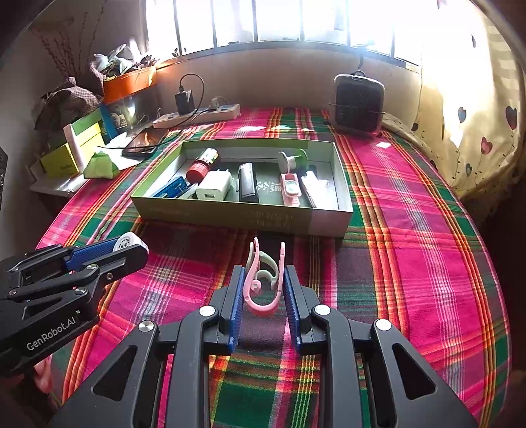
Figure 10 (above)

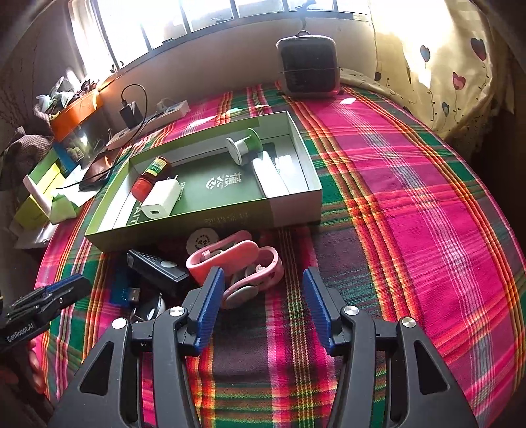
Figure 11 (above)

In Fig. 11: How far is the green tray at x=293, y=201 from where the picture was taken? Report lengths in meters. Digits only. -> 0.140
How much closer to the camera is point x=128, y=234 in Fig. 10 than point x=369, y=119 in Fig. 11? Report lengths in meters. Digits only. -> 0.126
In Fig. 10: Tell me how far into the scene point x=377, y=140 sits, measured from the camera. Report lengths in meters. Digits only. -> 0.370
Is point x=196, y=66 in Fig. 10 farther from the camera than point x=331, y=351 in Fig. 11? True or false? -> true
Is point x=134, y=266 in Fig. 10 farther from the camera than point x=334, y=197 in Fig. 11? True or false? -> false
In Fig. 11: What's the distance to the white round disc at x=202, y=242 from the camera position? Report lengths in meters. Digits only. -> 0.151
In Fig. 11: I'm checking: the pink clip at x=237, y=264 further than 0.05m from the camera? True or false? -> true
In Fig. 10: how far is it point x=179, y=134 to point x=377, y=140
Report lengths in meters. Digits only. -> 0.454
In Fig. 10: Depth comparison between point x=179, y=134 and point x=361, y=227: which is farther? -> point x=179, y=134
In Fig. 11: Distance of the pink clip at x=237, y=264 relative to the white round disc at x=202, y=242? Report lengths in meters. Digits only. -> 0.041
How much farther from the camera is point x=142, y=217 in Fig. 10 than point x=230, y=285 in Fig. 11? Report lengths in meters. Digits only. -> 0.099
